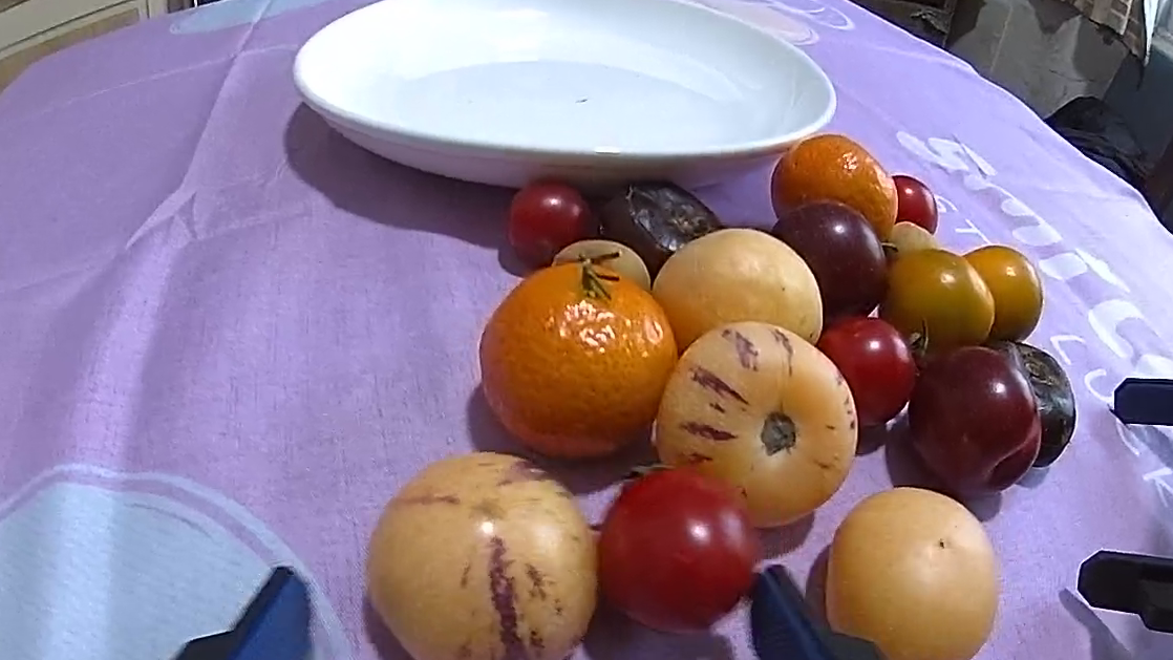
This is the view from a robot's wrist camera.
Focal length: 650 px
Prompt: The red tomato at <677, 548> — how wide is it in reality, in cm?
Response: 3 cm, roughly.

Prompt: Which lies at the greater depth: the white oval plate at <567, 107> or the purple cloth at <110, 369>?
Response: the white oval plate

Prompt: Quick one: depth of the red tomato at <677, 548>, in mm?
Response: The camera is 108 mm from the red tomato at <677, 548>.

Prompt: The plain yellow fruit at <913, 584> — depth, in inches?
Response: Approximately 4 in.

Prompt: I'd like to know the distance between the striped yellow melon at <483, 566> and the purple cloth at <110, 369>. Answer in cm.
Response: Around 15 cm, point to point.

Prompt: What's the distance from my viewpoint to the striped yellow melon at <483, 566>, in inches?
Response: I'd say 4 in.

